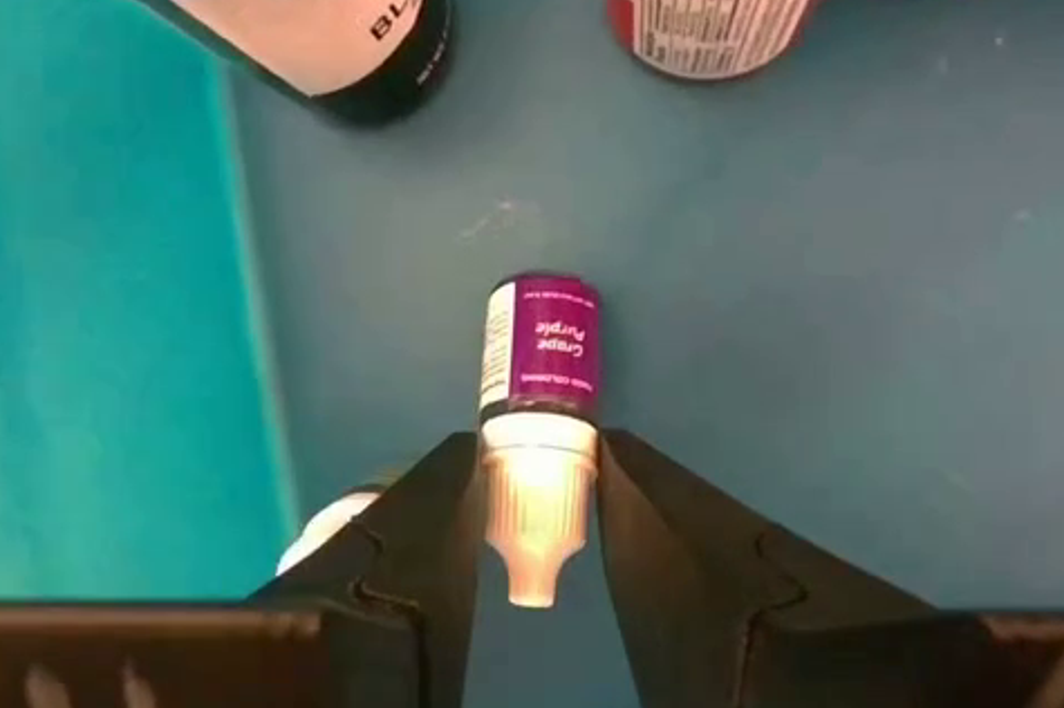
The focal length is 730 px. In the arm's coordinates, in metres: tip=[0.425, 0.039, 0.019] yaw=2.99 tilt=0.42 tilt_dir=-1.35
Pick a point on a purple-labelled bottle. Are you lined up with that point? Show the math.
Purple-labelled bottle: pixel (538, 379)
Going straight down, the gripper lands at: (545, 467)
Error right in the image ≈ -0.001 m
Error up in the image ≈ 0.014 m
Image right, in the arm's axes = (cos(yaw), sin(yaw)) = (cos(2.99), sin(2.99)) = (-0.989, 0.151)
Image up, in the arm's axes = (-sin(yaw), cos(yaw)) = (-0.151, -0.989)
Move = error right × image right + error up × image up = -0.001 × (-0.989, 0.151) + 0.014 × (-0.151, -0.989) = (-0.001, -0.014) m
New position = tip + move = (0.425, 0.039) + (-0.001, -0.014) = (0.424, 0.025) m
Distance to move = √((-0.001)² + (-0.014)²) = 0.014 m
Lined up (within 0.02 m)? 0.014 < 0.02, so yes
